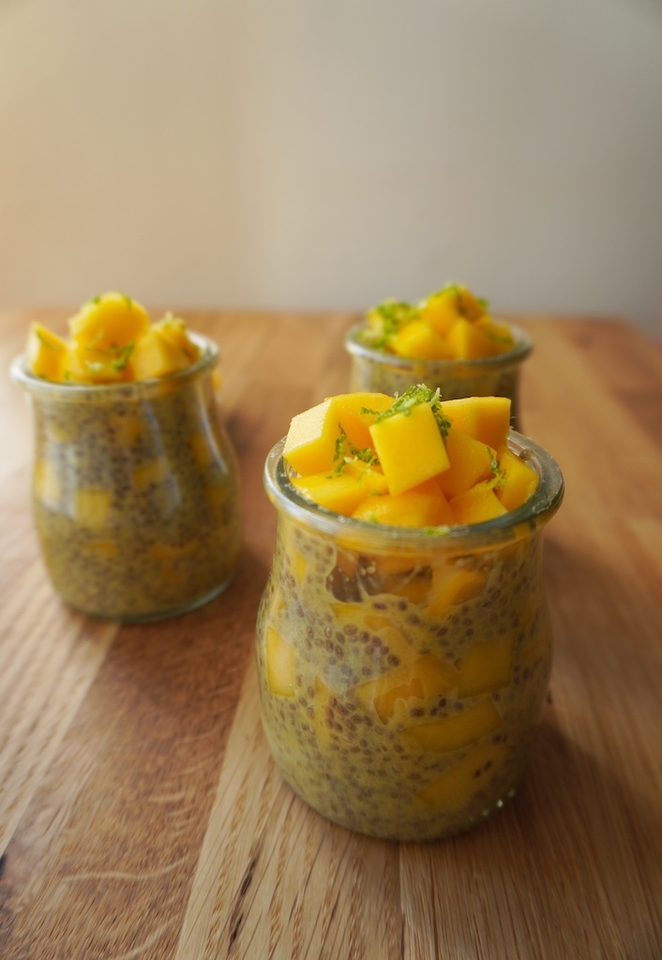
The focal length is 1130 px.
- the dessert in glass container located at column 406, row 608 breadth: 7.0cm.
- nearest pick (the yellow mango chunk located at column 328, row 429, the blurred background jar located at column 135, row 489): The yellow mango chunk.
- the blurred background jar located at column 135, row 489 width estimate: 7.6cm.
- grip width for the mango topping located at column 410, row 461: 6.0cm.
